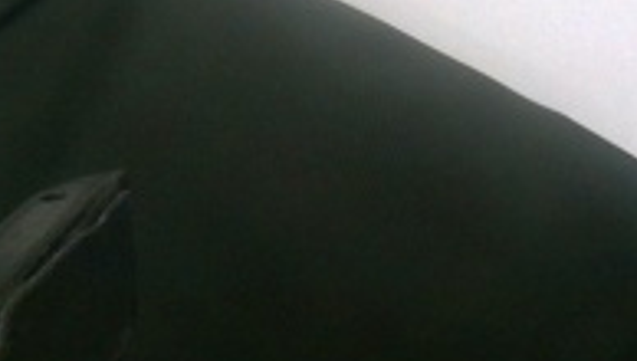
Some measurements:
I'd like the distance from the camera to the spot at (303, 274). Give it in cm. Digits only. 15.7
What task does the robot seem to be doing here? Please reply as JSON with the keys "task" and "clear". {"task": "unknown", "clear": false}
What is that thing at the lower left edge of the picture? A dark grey, pointed piece, possibly a gripper finger
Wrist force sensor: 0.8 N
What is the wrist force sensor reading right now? The wrist force sensor reads 0.8 N.
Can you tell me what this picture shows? A dim, blurry close-up of a large dark surface, with a pale area in the upper right corner and a dark grey pointed piece at the lower left.
